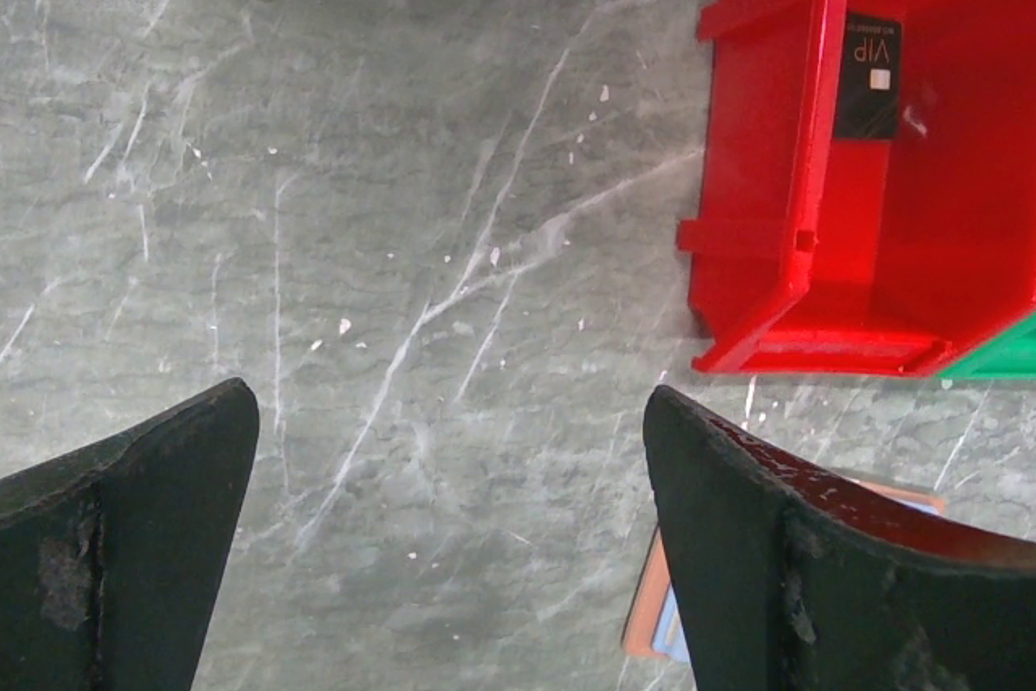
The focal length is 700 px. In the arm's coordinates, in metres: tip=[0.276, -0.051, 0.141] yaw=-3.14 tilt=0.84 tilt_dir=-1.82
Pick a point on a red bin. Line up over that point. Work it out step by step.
Red bin: at (899, 26)
Going straight down, the gripper lands at: (370, 327)
Gap right in the picture ≈ 0.242 m
Gap up in the picture ≈ 0.138 m
Picture right, in the arm's axes = (cos(yaw), sin(yaw)) = (cos(-3.14), sin(-3.14)) = (-1.000, -0.002)
Picture up, in the arm's axes = (-sin(yaw), cos(yaw)) = (0.002, -1.000)
Move = gap right × picture right + gap up × picture up = 0.242 × (-1.000, -0.002) + 0.138 × (0.002, -1.000) = (-0.242, -0.138) m
Target = tip + move = (0.276, -0.051) + (-0.242, -0.138) = (0.034, -0.189) m
Length of the move = √((-0.242)² + (-0.138)²) = 0.279 m
Already lined up (within 0.02 m)? 0.279 ≥ 0.02, so no
